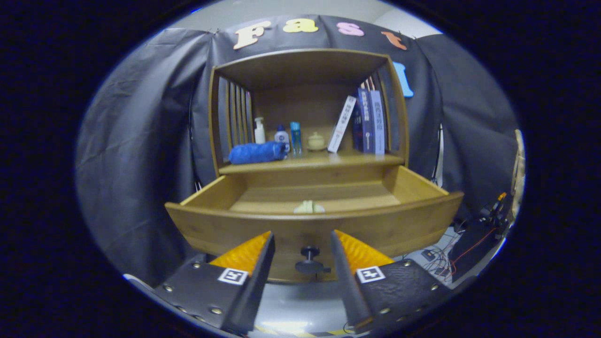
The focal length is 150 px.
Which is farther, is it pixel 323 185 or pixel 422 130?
pixel 422 130

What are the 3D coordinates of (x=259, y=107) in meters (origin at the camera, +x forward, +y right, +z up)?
(0.647, -0.211, 0.371)

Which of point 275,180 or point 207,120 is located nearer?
point 275,180

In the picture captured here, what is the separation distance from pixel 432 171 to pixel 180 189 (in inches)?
61.46

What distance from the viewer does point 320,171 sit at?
0.497 meters

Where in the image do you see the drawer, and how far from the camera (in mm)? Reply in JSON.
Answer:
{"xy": [310, 220], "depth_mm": 186}

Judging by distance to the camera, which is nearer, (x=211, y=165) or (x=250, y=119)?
(x=250, y=119)

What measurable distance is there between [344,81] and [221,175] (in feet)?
2.209

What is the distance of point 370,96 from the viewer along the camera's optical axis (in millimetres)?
413

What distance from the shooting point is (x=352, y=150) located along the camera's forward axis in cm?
57.4

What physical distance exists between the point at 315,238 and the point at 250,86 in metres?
0.690

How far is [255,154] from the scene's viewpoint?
42.3cm

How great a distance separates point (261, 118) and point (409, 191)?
1.991ft

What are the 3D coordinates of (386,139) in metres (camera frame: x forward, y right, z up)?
(0.446, 0.274, 0.136)

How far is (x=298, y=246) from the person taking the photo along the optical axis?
0.205m

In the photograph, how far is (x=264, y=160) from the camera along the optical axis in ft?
1.428

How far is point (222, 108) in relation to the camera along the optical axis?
0.657 meters

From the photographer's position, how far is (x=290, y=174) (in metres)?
0.507
